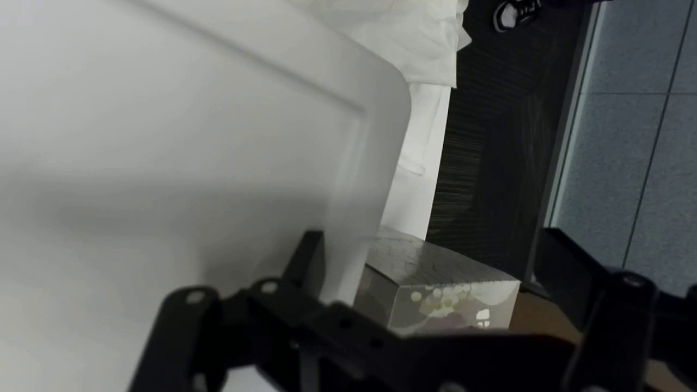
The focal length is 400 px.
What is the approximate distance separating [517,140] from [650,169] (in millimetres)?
613

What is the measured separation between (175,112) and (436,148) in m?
0.28

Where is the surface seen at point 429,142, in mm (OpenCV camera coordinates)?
(70, -49, 357)

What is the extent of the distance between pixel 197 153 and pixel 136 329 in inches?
2.37

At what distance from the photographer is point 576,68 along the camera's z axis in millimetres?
1977

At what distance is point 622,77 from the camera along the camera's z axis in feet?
6.27

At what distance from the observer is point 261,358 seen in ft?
0.38

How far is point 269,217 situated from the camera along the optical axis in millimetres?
144

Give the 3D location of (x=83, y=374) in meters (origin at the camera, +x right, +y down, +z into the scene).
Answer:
(-0.083, 0.055, 0.124)

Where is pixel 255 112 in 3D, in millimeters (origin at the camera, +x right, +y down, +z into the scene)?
(-32, -28, 133)

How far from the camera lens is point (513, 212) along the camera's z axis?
191.9 cm

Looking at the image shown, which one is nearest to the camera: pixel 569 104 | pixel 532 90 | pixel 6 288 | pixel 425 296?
pixel 6 288

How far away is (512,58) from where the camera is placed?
163.0 centimetres

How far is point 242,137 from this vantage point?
0.13 meters

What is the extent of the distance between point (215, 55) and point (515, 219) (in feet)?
6.59

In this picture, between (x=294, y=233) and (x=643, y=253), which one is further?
(x=643, y=253)

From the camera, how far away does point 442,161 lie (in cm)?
150.7

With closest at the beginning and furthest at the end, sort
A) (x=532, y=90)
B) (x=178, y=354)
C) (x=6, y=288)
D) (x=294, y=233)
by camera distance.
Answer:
(x=178, y=354) < (x=6, y=288) < (x=294, y=233) < (x=532, y=90)

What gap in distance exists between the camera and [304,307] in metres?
0.10

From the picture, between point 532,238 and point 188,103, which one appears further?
point 532,238

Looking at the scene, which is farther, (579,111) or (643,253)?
(579,111)

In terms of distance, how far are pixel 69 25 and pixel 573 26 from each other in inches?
87.78

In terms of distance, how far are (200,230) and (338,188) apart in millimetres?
52
